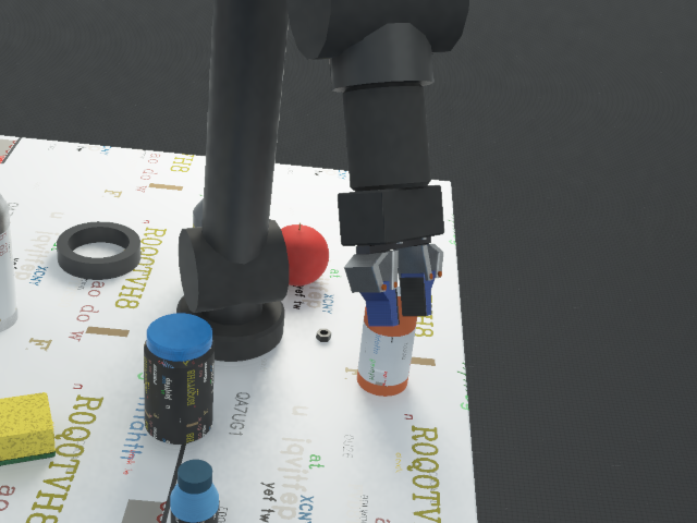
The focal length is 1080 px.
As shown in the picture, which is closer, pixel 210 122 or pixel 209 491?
pixel 209 491

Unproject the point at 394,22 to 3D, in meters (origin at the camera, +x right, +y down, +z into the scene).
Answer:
(0.032, -0.165, 0.744)

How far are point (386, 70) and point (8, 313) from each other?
682 millimetres

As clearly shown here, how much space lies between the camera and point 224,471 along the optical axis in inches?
42.96

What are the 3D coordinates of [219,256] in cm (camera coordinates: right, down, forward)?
(-14.2, -0.5, 119.1)

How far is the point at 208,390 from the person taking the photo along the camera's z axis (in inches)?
43.25

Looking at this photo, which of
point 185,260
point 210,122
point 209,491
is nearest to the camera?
point 209,491

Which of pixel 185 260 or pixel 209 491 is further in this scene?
pixel 185 260

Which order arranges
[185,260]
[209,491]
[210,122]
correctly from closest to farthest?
[209,491] → [210,122] → [185,260]

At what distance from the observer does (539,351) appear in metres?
2.642

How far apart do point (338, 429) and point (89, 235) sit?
1.552 feet

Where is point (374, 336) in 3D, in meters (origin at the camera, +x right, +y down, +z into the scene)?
(0.028, 0.082, 1.176)

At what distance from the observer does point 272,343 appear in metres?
1.259

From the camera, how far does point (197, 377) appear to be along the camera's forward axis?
3.524ft

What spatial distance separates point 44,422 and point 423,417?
0.399m

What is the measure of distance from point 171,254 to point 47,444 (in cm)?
40.4

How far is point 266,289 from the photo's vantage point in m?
1.220

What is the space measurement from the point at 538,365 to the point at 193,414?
5.318 ft

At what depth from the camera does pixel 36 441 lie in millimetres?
1070

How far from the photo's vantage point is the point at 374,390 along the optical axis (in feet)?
3.975

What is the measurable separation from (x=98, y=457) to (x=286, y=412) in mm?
204

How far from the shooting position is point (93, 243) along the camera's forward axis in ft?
4.697
